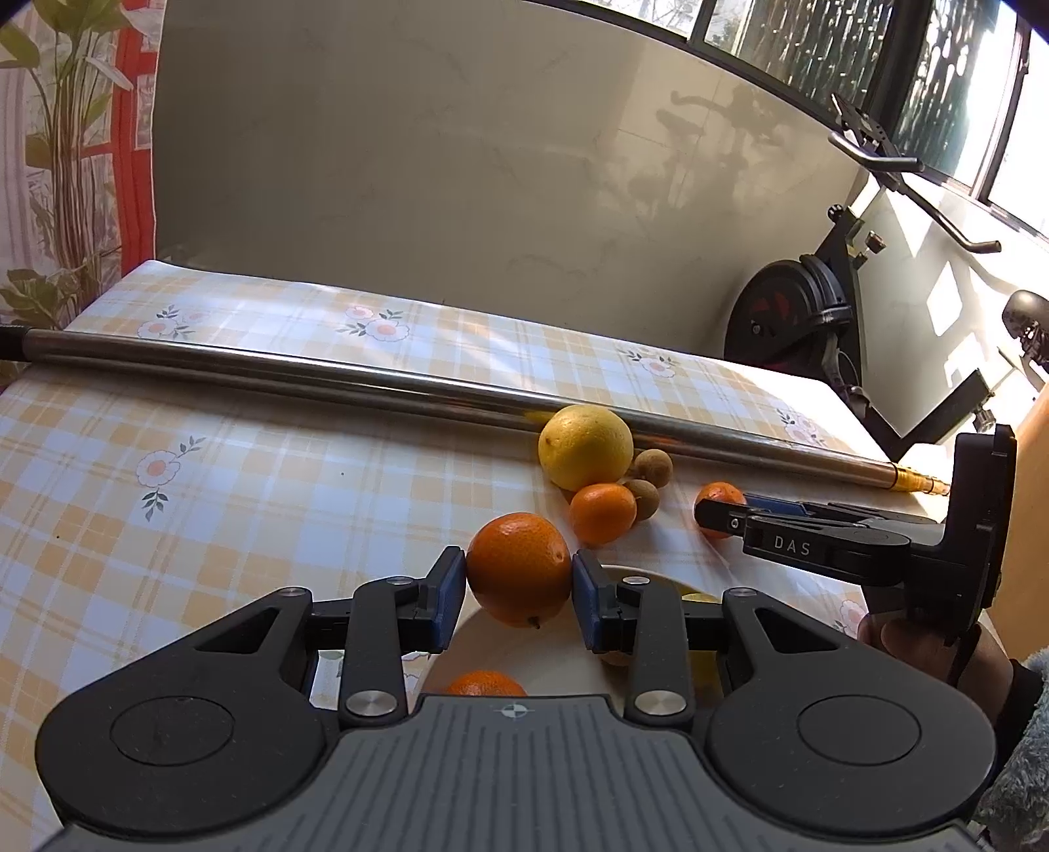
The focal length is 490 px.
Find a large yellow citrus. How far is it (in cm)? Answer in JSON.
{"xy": [584, 445], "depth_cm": 28.6}
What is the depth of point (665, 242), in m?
1.374
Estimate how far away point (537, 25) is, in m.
0.943
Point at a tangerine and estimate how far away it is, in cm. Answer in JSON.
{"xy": [518, 563], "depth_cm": 13.8}
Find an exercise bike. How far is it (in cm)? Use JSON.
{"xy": [792, 320], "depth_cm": 113.3}
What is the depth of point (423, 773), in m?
0.047
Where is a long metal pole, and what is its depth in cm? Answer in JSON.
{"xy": [162, 359], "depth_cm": 28.5}
